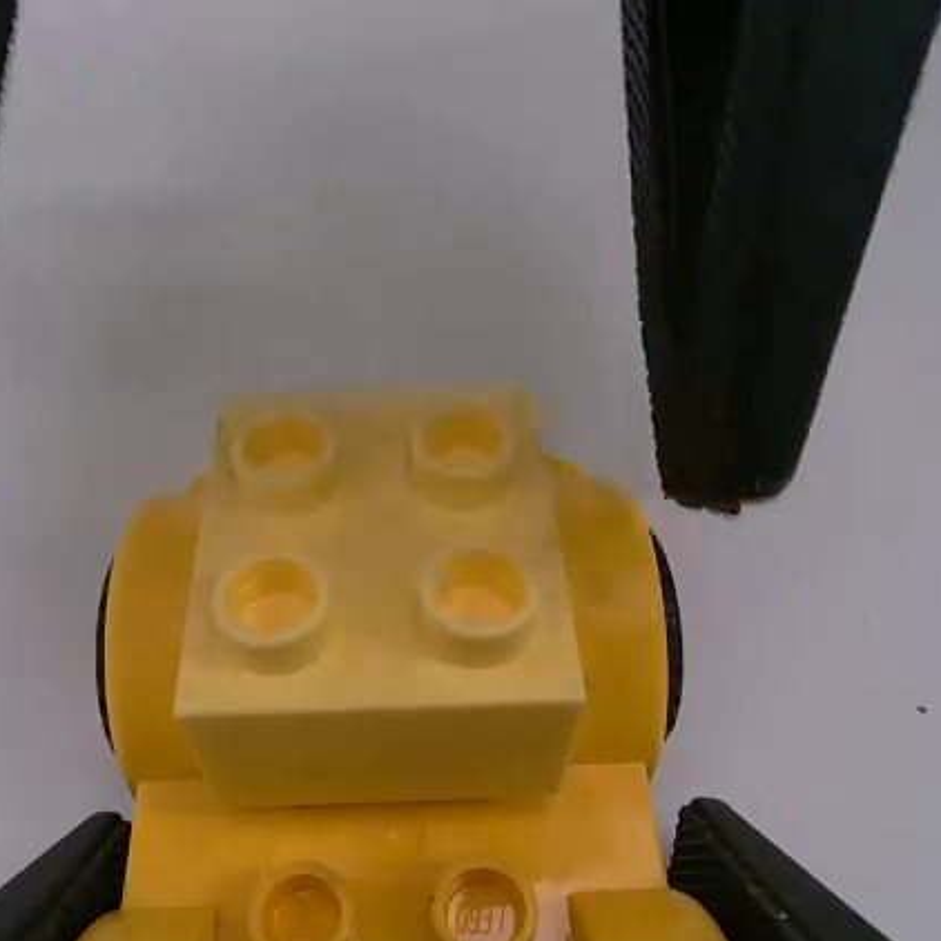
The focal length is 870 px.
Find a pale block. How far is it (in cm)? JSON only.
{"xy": [382, 748], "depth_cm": 7.0}
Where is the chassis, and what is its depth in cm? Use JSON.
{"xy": [382, 839], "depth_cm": 7.7}
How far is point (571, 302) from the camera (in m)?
0.15
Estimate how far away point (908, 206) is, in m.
0.17
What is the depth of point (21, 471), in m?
0.13
